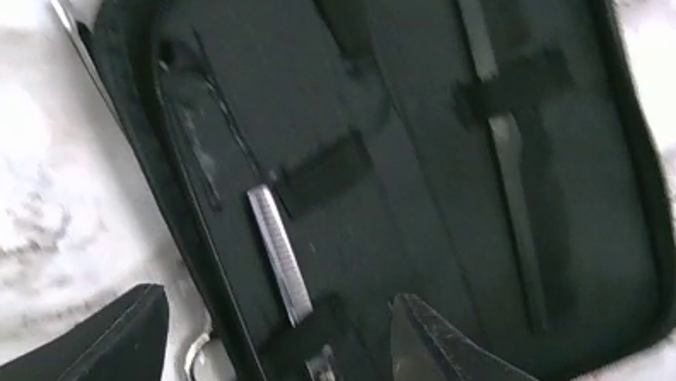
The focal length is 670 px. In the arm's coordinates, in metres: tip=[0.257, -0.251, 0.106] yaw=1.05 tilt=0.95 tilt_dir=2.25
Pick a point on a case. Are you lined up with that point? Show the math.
Case: pixel (405, 60)
Where the gripper would land if it went straight down: (163, 278)
Gap right in the image: about 0.089 m
Gap up in the image: about 0.080 m
Image right, in the arm's axes = (cos(yaw), sin(yaw)) = (cos(1.05), sin(1.05)) = (0.498, 0.867)
Image up, in the arm's axes = (-sin(yaw), cos(yaw)) = (-0.867, 0.498)
Move = gap right * image right + gap up * image up = 0.089 * (0.498, 0.867) + 0.080 * (-0.867, 0.498) = (-0.025, 0.117) m
Goal = tip + move = (0.257, -0.251) + (-0.025, 0.117) = (0.232, -0.134) m
Distance to move = sqrt((-0.025)^2 + 0.117^2) = 0.120 m
Lined up (within 0.02 m)? 0.120 >= 0.02, so no
